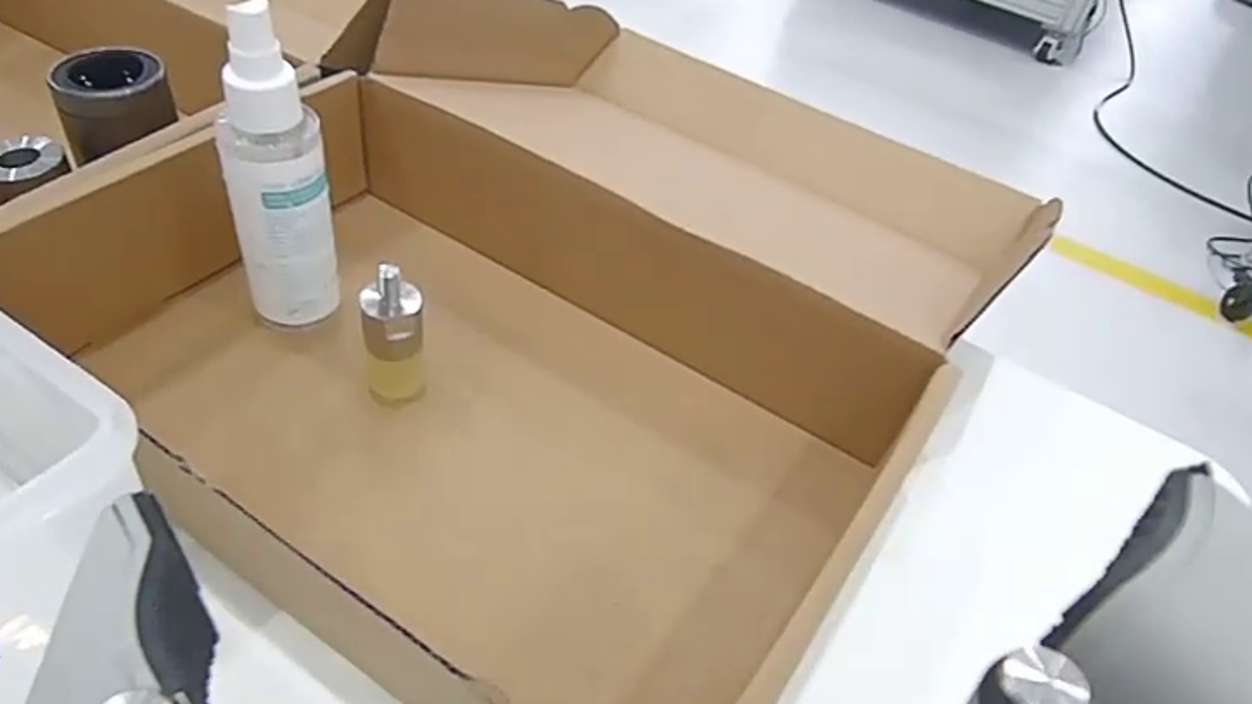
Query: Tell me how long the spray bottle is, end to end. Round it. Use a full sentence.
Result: Based on the photo, the length of the spray bottle is estimated at 14 cm.
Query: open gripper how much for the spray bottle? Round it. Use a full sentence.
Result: The breadth of the spray bottle is about 4 cm.
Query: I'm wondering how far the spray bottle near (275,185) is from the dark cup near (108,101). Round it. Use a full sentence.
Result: Measured in 3D, the distance from the dark cup to the spray bottle is 12 cm.
